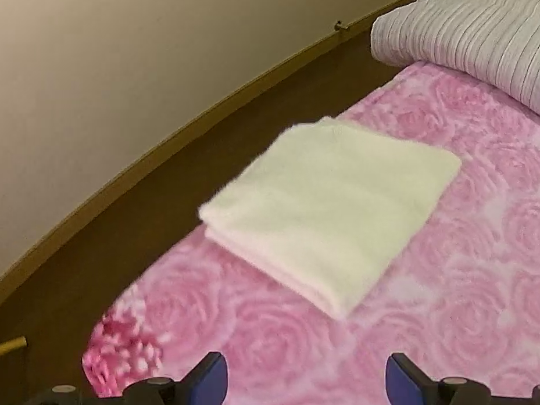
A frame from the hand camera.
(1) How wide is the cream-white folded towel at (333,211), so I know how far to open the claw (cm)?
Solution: 22.9 cm.
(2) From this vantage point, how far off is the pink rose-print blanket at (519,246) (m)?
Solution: 0.558 m.
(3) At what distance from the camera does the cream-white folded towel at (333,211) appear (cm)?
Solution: 53.2 cm.
